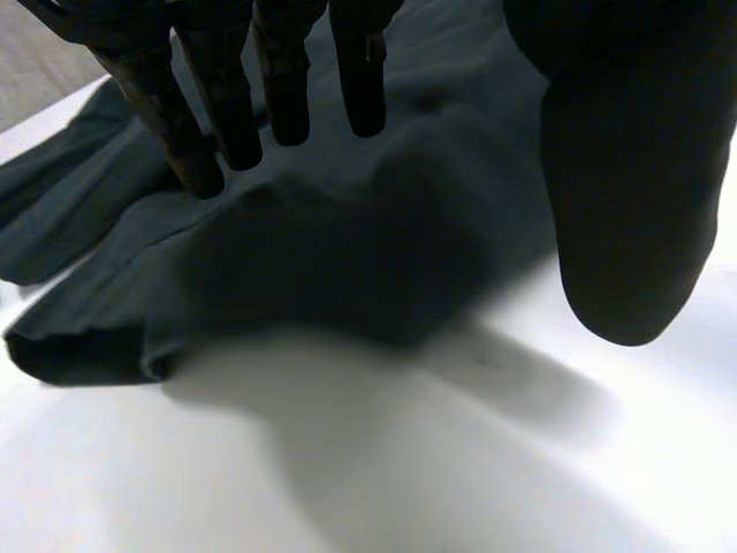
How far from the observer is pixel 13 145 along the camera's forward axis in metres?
0.50

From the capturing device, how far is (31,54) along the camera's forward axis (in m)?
0.55

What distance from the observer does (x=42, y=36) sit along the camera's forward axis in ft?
1.82

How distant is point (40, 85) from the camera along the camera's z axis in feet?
1.87

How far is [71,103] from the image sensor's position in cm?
55.6
